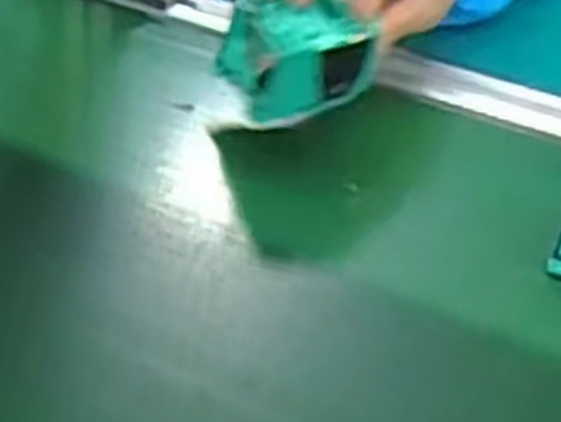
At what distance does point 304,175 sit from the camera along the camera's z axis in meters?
0.61

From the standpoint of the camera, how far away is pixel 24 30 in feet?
2.38

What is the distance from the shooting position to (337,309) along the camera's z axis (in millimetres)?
528

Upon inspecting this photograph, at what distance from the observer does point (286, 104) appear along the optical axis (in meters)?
0.58

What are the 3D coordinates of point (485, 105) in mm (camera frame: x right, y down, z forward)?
(116, -60, 658)

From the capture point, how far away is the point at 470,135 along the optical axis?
63.0 cm

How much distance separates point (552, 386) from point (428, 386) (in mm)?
55

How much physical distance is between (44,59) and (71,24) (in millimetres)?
47

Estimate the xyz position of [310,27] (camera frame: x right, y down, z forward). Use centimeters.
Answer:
(1.5, -9.6, 59.7)

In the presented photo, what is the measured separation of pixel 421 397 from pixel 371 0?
0.22 m

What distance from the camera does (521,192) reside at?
0.60 metres

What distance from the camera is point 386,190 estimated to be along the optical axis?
600 millimetres

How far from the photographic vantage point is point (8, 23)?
0.72 metres

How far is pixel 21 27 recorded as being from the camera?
2.378ft

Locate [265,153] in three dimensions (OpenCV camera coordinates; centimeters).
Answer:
(-0.9, -3.2, 62.6)
